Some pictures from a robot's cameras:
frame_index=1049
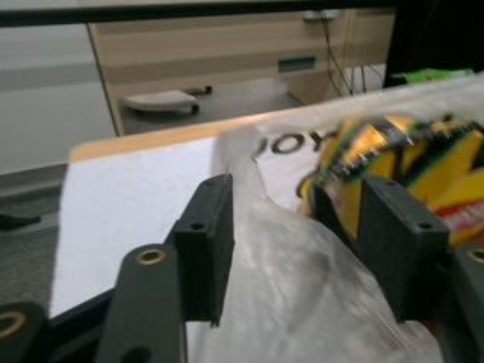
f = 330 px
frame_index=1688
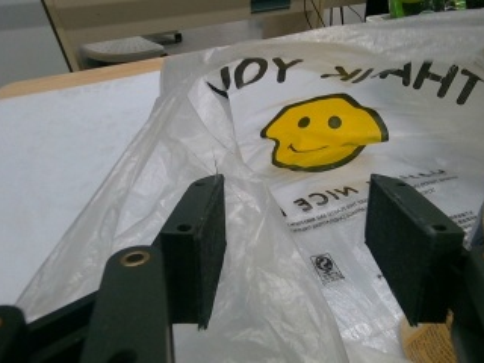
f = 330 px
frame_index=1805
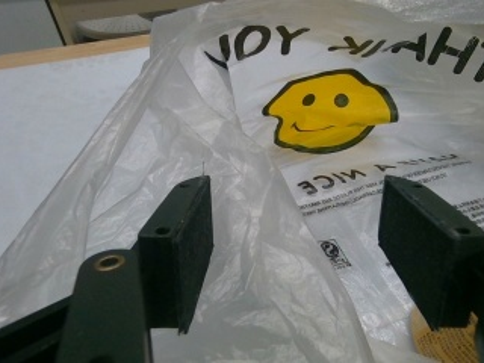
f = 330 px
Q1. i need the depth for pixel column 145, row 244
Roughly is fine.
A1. 7 cm

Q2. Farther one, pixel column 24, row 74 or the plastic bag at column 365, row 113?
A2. Pixel column 24, row 74

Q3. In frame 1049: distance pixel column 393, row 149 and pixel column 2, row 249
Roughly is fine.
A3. 134 cm

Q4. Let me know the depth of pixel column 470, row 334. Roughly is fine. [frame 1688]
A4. 6 cm

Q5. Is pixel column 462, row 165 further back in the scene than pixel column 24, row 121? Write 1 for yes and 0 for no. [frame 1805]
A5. 0

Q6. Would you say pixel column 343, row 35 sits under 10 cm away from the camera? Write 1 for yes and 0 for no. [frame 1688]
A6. 0

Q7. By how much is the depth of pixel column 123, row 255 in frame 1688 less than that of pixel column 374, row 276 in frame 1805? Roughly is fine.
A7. 12 cm

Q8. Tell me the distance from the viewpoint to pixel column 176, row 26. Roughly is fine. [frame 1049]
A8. 133 cm

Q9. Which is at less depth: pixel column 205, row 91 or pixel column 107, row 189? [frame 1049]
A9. Pixel column 107, row 189

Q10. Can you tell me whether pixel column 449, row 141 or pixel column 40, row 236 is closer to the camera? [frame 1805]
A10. Pixel column 40, row 236

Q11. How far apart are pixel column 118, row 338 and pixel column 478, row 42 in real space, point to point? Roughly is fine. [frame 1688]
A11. 26 cm

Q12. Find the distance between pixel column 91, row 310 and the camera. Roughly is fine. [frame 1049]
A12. 6 cm

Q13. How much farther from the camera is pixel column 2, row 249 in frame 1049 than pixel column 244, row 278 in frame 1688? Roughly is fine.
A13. 94 cm

